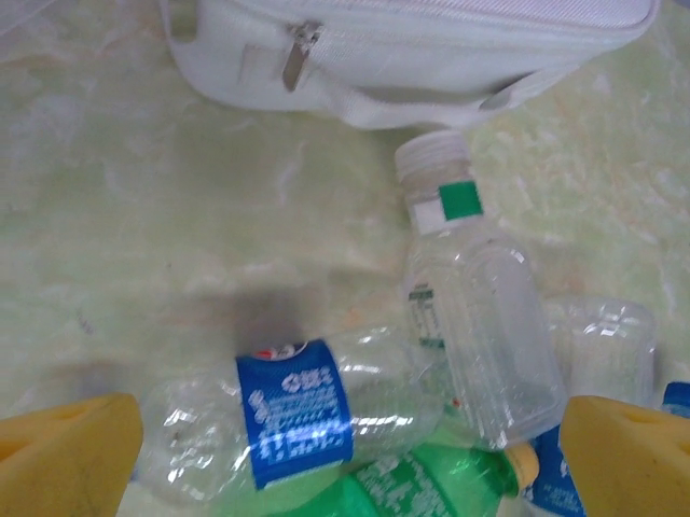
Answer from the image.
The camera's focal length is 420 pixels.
What is the depth value of the spot at (94, 114), in centimeters?
20.9 centimeters
What's the distance from my viewpoint to the spot at (228, 114), in centimeters?
23.3 centimeters
camera to the spot at (315, 209) distance pls
Use centimeters.
24.2 centimeters
distance the spot at (57, 367) and the spot at (122, 110)
Use centimeters.
12.8 centimeters
For this image, determine the depth of the spot at (122, 110). Use centimeters.
21.4 centimeters
So how far away from us is the spot at (16, 339) in this picture, in centimeters?
18.5 centimeters
Estimate, in the real 3D scene, the distance from the spot at (228, 114) to the spot at (508, 266). Use centimeters.
16.9 centimeters
